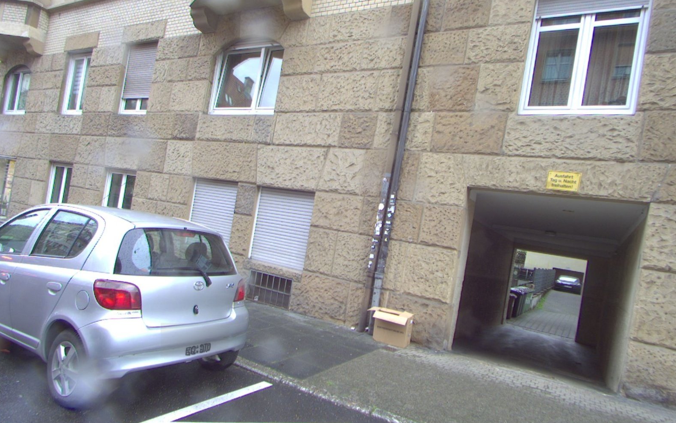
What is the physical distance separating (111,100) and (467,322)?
1057 centimetres

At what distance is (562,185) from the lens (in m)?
5.57

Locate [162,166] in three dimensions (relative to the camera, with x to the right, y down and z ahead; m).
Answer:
(-4.07, -1.01, 9.88)

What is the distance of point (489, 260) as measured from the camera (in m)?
11.1

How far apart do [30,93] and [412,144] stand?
13165 mm

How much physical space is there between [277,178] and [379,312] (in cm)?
324

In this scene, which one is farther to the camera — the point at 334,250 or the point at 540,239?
the point at 540,239

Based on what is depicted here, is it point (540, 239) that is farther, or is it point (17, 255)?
point (540, 239)

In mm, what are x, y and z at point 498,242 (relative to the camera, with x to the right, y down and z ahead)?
(4582, 853, 11991)

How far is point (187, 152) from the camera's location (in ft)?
31.0

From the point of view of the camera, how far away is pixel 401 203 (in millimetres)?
6713

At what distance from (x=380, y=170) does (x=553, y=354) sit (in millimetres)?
6421

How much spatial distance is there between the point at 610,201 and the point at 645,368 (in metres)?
1.98

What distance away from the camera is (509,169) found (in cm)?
595

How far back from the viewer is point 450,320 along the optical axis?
627cm

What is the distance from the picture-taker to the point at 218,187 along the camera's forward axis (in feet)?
29.6

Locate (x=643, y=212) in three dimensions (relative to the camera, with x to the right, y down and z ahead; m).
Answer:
(4.27, 0.02, 5.90)

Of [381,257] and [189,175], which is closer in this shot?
[381,257]

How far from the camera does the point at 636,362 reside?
16.1 feet

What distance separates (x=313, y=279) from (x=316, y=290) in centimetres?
20

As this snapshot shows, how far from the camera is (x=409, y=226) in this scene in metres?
6.56

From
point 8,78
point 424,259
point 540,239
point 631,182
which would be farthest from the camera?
point 8,78

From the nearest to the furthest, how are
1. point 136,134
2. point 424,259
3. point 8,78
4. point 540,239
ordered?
point 424,259
point 136,134
point 540,239
point 8,78
